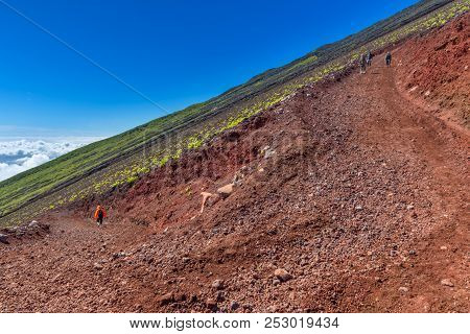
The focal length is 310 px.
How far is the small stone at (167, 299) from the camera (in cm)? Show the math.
Endpoints: (159, 302), (174, 296)
Real size ≈ 33.7 cm
Apparent size = √((174 − 159)² + (302 − 296)²) = 16 px
Depth = focal length × real size / apparent size = 310 × 33.7 / 16 = 652.9 cm
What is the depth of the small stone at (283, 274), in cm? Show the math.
Endpoints: (274, 270), (289, 279)
Real size ≈ 37.9 cm
Apparent size = √((289 − 274)² + (279 − 270)²) = 17 px
Depth = focal length × real size / apparent size = 310 × 37.9 / 17 = 691.1 cm
